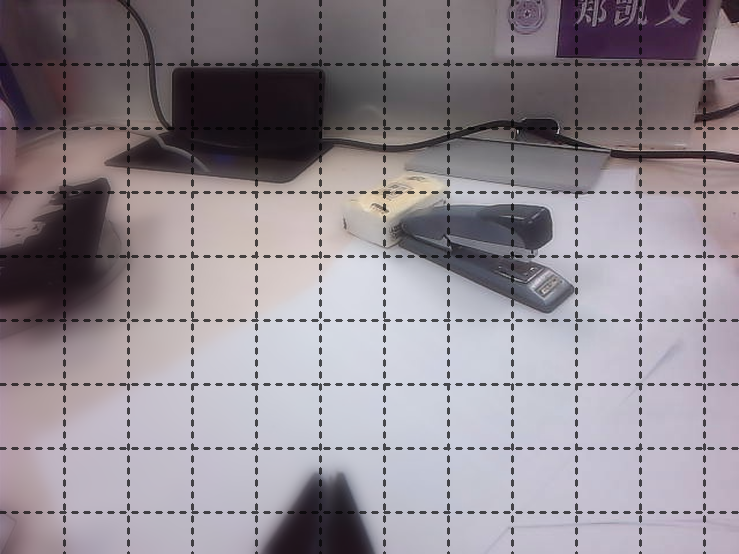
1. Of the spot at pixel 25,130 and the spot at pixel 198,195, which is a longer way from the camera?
Comparing how far the spot at pixel 25,130 and the spot at pixel 198,195 are from the camera, the farther is the spot at pixel 25,130.
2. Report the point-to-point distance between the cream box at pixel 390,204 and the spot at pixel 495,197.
In the real scene, the cream box at pixel 390,204 and the spot at pixel 495,197 are separated by 112 millimeters, point to point.
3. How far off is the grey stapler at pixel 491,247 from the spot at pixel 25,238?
Going straight from the spot at pixel 25,238 to the grey stapler at pixel 491,247 covers 341 millimeters.
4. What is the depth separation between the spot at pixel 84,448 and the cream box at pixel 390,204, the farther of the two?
The difference in camera distance, the cream box at pixel 390,204 minus the spot at pixel 84,448, is 135 millimeters.
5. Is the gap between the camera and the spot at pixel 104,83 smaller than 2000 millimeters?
yep
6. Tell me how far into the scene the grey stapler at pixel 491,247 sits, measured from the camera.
Looking through the camera, the grey stapler at pixel 491,247 is about 356 millimeters away.
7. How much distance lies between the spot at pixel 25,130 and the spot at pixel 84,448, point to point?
Measured point to point, the spot at pixel 25,130 and the spot at pixel 84,448 are 705 millimeters apart.
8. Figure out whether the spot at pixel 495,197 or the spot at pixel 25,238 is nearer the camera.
Looking at the spot at pixel 25,238 and the spot at pixel 495,197, what sits nearer the lens is the spot at pixel 25,238.
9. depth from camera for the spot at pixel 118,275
The z-distance from the camera to the spot at pixel 118,275 is 427 millimeters.
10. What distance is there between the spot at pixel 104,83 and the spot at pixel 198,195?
Between the spot at pixel 104,83 and the spot at pixel 198,195, the distance is 377 millimeters.
